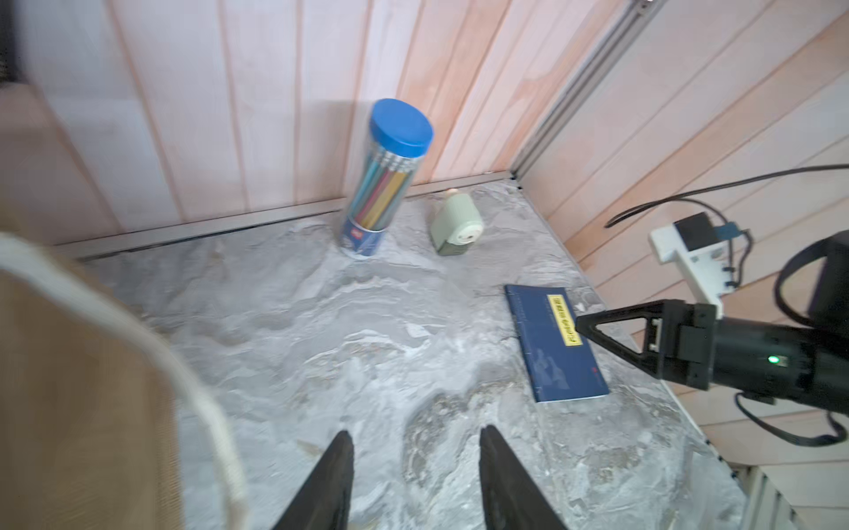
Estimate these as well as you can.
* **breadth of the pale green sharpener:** 0.077m
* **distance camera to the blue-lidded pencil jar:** 0.288m
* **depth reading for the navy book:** 0.467m
